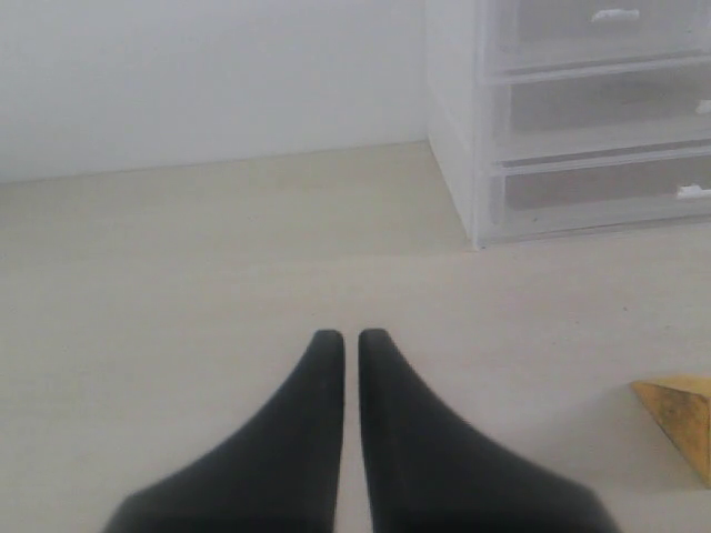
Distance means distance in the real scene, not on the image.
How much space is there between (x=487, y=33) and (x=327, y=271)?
0.721ft

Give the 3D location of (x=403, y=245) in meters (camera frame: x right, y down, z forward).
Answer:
(0.045, 0.004, 0.484)

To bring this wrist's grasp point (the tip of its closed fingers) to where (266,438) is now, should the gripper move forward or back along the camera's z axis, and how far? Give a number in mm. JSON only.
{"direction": "back", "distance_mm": 48}

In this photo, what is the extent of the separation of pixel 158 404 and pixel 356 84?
0.415 meters

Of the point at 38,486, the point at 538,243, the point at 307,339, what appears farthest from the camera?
the point at 538,243

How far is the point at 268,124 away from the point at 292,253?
22.3cm

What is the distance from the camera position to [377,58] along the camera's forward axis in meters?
0.612

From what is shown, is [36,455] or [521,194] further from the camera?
[521,194]

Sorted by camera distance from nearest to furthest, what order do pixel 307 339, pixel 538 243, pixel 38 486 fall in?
pixel 38 486 < pixel 307 339 < pixel 538 243

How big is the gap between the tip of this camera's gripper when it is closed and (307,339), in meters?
0.279

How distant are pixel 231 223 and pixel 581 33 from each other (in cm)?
34.7

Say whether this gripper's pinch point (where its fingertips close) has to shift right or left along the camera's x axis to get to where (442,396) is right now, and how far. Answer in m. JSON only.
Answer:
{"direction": "right", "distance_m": 0.054}

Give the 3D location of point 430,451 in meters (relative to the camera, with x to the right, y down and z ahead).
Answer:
(0.010, 0.026, 0.069)

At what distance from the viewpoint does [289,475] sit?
6.0 centimetres

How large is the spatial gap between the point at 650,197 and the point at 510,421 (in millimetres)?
248

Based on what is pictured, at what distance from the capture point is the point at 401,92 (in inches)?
24.98

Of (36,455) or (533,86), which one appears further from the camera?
(533,86)

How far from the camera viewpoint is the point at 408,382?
0.299 feet

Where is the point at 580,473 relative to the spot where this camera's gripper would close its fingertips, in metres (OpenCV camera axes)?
(0.117, 0.090, 0.170)

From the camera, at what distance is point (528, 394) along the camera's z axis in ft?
1.101

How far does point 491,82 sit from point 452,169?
140 millimetres

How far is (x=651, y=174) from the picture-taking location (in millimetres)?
441

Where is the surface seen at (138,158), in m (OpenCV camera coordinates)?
(-0.259, -0.101, 0.663)

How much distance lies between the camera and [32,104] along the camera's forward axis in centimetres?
62.1

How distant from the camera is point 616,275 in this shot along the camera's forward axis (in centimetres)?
42.4

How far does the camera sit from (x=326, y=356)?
0.329 feet

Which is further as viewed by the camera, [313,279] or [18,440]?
[313,279]
